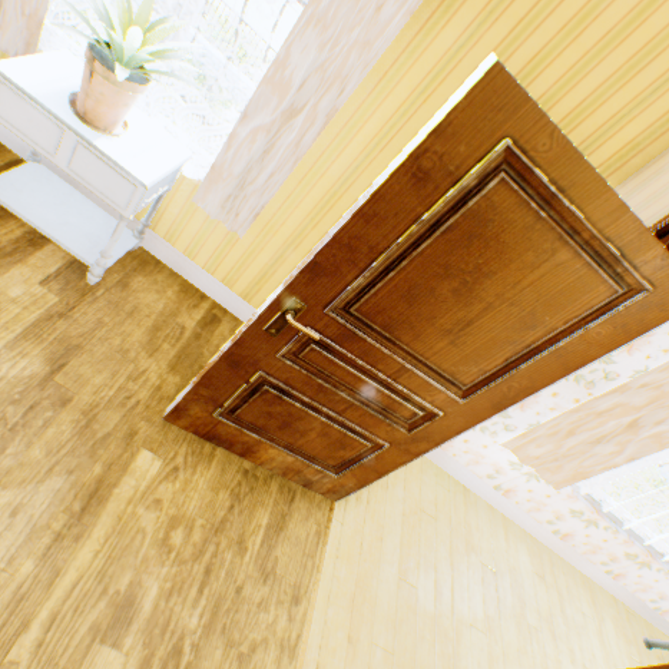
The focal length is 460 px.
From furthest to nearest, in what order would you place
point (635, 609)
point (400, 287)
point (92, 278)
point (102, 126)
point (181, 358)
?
1. point (635, 609)
2. point (181, 358)
3. point (92, 278)
4. point (102, 126)
5. point (400, 287)

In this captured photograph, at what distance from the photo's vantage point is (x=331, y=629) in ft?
8.12

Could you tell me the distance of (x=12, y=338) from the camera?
2248 millimetres

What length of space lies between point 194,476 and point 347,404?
0.93 m

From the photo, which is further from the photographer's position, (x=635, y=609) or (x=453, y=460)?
(x=635, y=609)

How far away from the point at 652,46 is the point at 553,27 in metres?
0.44

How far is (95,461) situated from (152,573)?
588 mm

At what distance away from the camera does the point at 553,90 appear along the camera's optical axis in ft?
7.41

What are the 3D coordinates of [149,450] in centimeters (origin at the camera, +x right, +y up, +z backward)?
(-98, -61, -238)

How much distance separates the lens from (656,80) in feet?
7.11

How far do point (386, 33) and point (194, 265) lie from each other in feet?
6.11

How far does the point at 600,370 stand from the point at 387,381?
182 cm

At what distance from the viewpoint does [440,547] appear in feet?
11.2

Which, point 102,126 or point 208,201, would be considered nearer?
point 102,126

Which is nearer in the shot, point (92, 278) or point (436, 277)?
point (436, 277)

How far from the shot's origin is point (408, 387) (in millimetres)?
2221

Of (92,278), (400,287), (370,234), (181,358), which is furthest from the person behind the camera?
(181,358)

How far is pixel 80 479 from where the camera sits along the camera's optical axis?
2.09 meters

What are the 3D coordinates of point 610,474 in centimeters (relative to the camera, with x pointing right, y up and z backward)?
(225, -115, -379)

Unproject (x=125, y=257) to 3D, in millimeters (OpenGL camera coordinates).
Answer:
(-1399, 513, -3033)

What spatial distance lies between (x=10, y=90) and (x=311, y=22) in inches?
55.5

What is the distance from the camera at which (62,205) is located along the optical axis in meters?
2.71

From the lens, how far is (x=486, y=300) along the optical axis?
1.84 m
